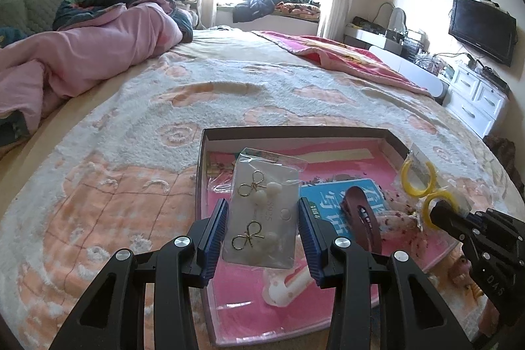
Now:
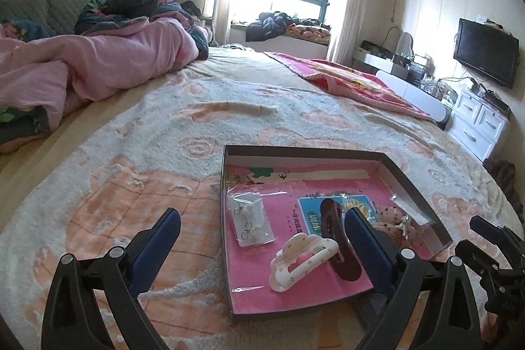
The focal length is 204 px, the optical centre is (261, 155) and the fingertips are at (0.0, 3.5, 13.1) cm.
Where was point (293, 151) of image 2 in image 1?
[284, 132]
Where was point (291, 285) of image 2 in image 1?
[289, 302]
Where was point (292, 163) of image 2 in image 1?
[284, 144]
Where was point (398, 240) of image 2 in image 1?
[411, 232]
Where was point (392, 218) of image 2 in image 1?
[404, 206]
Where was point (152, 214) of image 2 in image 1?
[126, 217]
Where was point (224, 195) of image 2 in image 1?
[202, 189]
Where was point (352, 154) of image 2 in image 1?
[351, 131]
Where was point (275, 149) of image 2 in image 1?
[263, 131]
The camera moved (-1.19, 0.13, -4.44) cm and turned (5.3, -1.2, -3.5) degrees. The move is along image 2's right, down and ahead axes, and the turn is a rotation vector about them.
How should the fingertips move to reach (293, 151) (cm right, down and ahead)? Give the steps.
In image 1: (284, 132)
Lens distortion: small
Without the rotation = (284, 132) rotated by (-5.3, 1.2, 3.5) degrees = (289, 152)
Shift in x = 289 - 293 = -4 px, too small to triangulate
Depth by eye ≈ 31.5 cm
Right of the camera ≈ 5.1 cm
Down from the camera ≈ -0.5 cm
Offset = (right, down, depth) - fingertips = (5.1, -0.5, 31.5) - (0.0, 3.5, 13.1) = (5.1, -4.0, 18.4) cm
Between the fingers? no
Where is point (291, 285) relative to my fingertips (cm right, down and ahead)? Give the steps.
In image 1: (289, 302)
Lens distortion: too large to triangulate
Depth by eye ≈ 14.6 cm
Right of the camera ≈ 2.5 cm
Down from the camera ≈ 11.1 cm
Offset = (right, down, depth) - fingertips = (2.5, 11.1, 14.6) - (0.0, 3.5, 13.1) = (2.5, 7.6, 1.5) cm
Between the fingers? no
